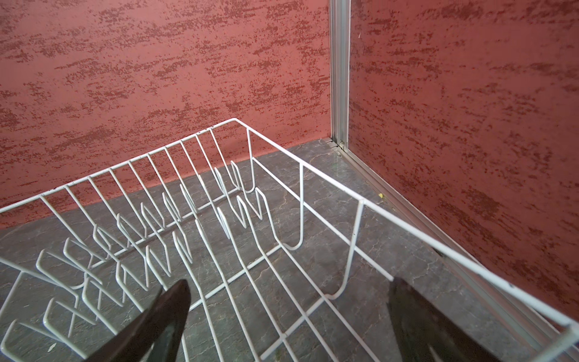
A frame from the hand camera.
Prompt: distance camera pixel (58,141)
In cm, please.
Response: 39.1 centimeters

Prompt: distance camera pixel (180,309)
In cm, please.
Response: 8.9 centimeters

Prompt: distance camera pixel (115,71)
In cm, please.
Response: 36.3 centimeters

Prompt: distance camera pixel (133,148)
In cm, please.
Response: 43.5 centimeters

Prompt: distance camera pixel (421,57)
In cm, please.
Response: 27.8 centimeters

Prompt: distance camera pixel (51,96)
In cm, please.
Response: 35.5 centimeters

